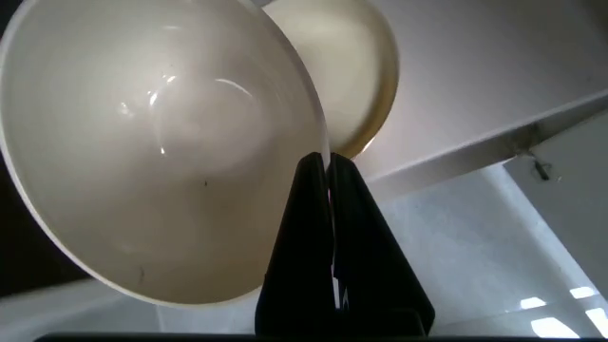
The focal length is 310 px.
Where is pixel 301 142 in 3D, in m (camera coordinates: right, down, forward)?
(-0.001, -0.013, 0.150)

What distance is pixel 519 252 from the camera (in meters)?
0.531

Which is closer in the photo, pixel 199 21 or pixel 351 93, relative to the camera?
pixel 199 21

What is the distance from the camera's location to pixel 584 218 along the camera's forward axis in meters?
0.309

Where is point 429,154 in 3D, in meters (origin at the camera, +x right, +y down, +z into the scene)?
(0.090, -0.011, 0.221)

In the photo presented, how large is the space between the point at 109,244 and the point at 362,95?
19.6 centimetres

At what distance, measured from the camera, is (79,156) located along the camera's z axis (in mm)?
161

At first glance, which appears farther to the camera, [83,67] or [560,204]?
[560,204]

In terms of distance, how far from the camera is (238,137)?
179 millimetres

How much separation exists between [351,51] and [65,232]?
0.224m

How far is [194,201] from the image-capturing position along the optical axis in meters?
0.183

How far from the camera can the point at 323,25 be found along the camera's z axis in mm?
263

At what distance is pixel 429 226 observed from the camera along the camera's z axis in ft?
1.935

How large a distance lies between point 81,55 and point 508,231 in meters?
0.630

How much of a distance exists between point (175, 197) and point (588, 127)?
0.292 meters

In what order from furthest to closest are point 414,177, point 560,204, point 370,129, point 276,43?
point 414,177 → point 560,204 → point 370,129 → point 276,43

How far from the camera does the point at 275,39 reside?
0.136 m
